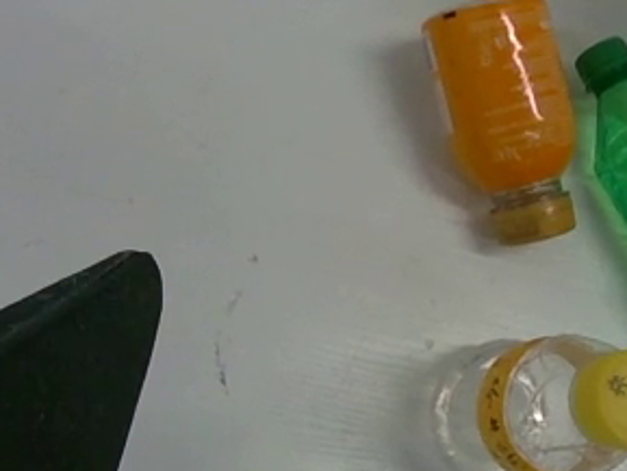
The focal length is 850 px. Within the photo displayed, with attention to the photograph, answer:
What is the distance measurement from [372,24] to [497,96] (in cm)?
9.5

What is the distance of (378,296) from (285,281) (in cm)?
4.5

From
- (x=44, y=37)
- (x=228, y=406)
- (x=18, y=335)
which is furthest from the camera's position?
(x=44, y=37)

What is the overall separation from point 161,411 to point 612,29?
315mm

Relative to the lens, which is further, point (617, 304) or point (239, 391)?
point (617, 304)

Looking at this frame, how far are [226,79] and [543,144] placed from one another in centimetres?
15.7

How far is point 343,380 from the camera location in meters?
0.40

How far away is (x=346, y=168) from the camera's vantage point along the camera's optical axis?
0.42m

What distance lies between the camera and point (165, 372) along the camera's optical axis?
386 millimetres

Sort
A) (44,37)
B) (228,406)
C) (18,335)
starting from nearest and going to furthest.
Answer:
(18,335), (228,406), (44,37)

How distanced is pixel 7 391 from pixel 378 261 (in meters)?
0.31

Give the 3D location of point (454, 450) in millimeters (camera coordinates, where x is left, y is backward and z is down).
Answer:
(-66, -393, 99)

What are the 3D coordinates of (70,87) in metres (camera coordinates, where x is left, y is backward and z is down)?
(0.111, -0.410, -0.069)

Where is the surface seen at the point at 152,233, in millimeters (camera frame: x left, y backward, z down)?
(71, -399, -2)

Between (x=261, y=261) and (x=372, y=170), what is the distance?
0.07 metres

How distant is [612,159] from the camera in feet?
1.36

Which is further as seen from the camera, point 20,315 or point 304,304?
point 304,304

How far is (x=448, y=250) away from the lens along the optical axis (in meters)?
0.42

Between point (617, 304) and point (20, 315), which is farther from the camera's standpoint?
point (617, 304)

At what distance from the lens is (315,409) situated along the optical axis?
39.0cm

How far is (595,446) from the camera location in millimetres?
269

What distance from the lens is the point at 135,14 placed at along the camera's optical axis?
42.3 cm

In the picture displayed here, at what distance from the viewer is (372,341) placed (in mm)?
401
